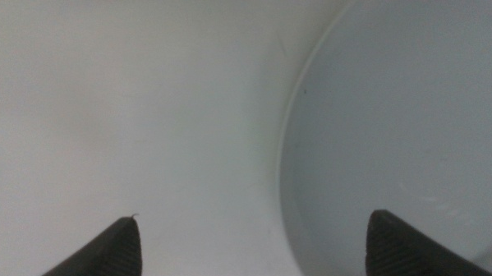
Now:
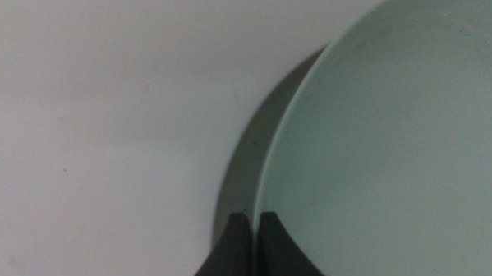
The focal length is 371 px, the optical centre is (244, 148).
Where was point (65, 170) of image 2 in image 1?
[151, 138]
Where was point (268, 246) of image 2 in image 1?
on the gripper
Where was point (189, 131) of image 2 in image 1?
[253, 86]
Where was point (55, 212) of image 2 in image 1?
[149, 175]
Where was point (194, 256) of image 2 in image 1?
[270, 198]
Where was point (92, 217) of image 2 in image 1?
[180, 175]
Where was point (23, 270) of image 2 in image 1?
hidden
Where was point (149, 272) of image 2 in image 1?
[234, 215]
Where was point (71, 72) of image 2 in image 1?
[140, 47]
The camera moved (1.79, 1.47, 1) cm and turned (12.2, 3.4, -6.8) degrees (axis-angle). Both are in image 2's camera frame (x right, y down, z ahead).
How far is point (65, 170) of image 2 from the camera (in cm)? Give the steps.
In image 1: (151, 138)
Lens distortion: small
Without the rotation = (151, 138) rotated by (-12.2, -3.4, 6.8) degrees = (123, 205)
Parallax in x = 123 - 65 = 58 px
Pixels from centre = 123 - 244 = -121 px
Depth = (focal length · move right - pixels from centre · move ahead) / parallax = (371 · 1.79 - (-121) · 1) / 58 = (664.09 - (-121)) / 58 = 785.09 / 58 = 13.5 cm
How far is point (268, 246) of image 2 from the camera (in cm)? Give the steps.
In image 1: it moves with the camera, so can't triangulate
Estimated depth ≈ 9.3 cm
